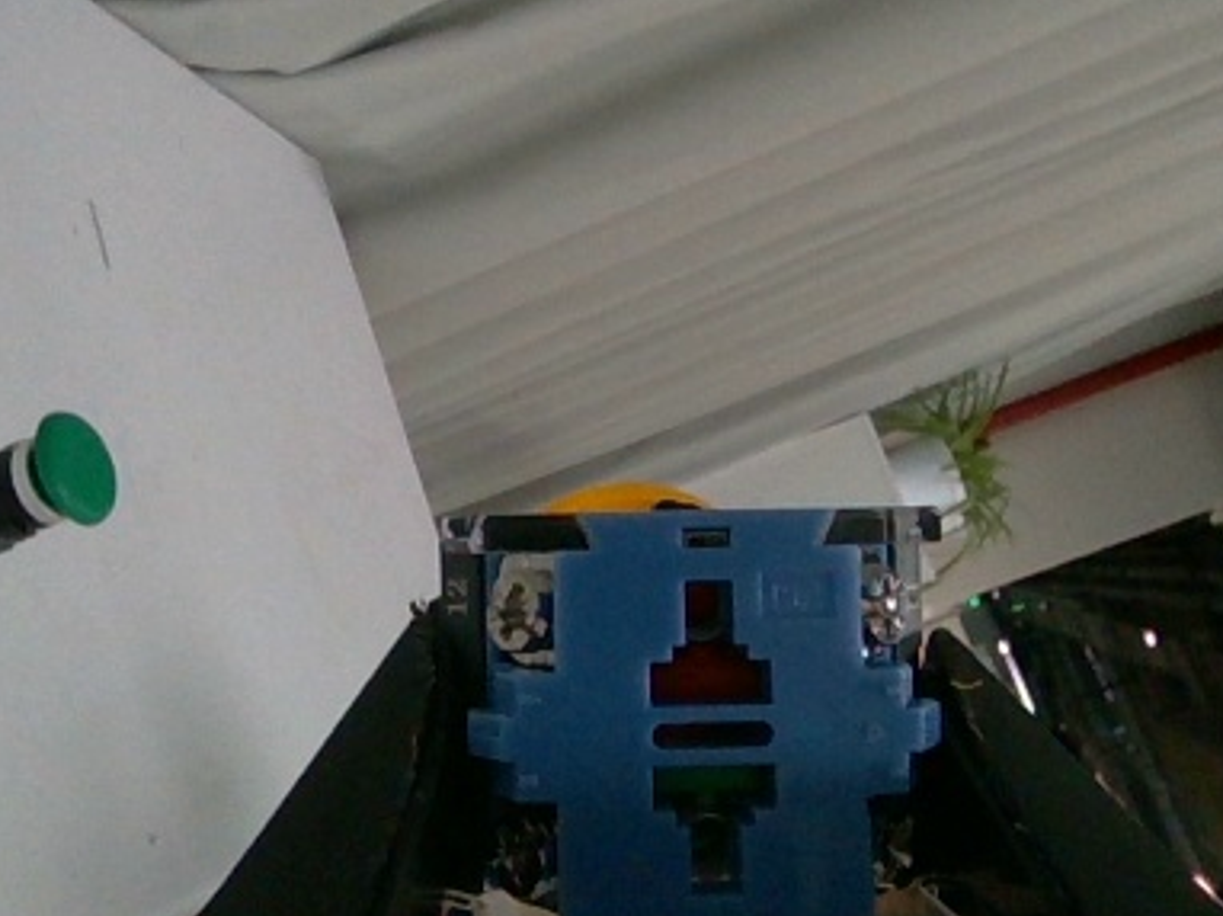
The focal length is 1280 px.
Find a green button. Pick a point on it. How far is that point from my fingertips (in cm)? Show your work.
Where the fingertips would meet: pixel (664, 622), depth ≈ 10.2 cm
Green button: pixel (72, 456), depth ≈ 40.2 cm
Forward = object depth − fingertip depth = 40.2 − 10.2 = 30.0 cm
Right of the fingertips ≈ -16.1 cm
Down from the fingertips ≈ 1.1 cm
Distance = √(forward² + right² + down²) = √(30.0² + (-16.1)² + 1.1²) = 34.1 cm
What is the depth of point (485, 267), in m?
1.030
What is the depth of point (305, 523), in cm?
71.9
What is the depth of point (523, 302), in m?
1.135
